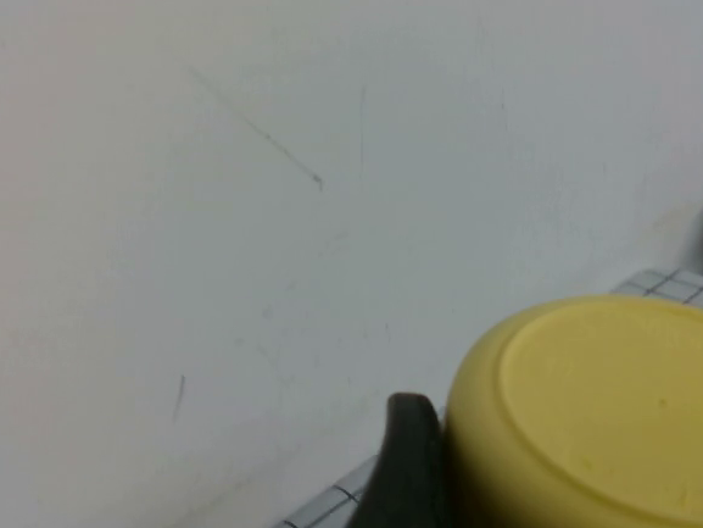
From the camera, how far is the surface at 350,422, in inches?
22.2 in.
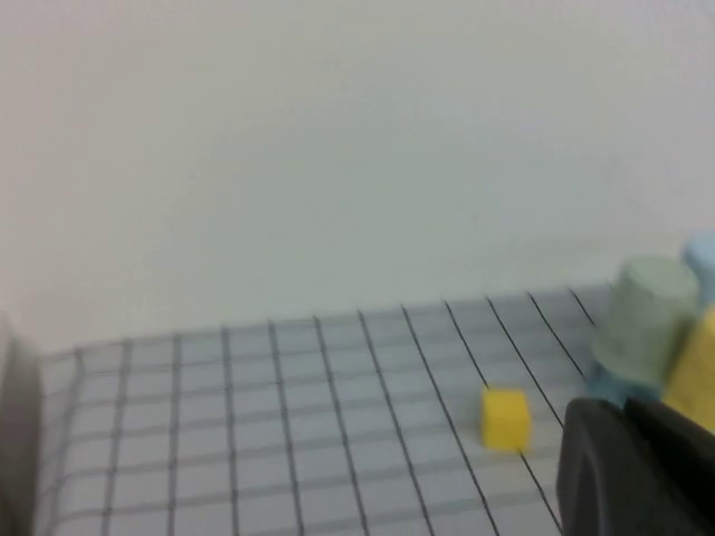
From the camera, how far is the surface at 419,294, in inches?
30.7 in.
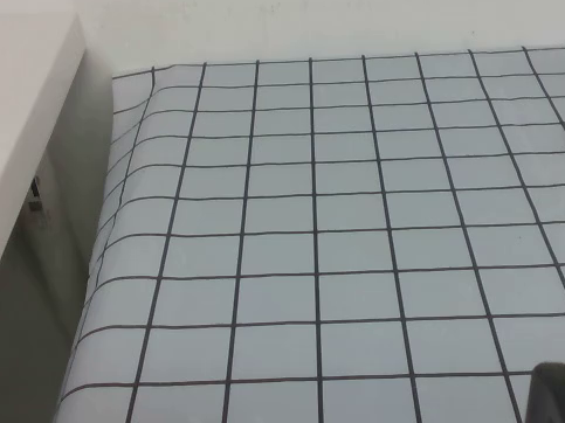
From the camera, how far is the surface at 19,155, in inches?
21.0 in.
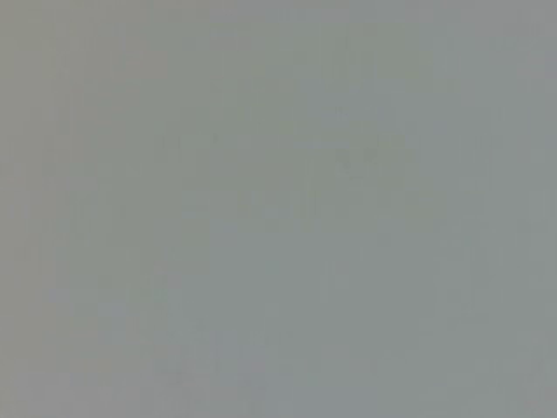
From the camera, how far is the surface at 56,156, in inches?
15.5 in.
